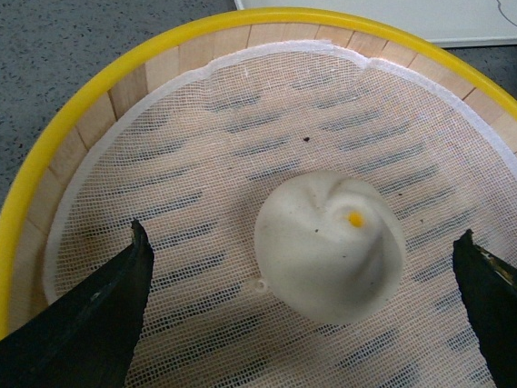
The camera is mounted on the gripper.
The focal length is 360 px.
Q1. how wide is the cream-white bun, more than 7 cm?
A1. no

Q2. I want to know how far the cream-white bun is from the camera. In centimetres, please. Roughly is fine.
A2. ~12 cm

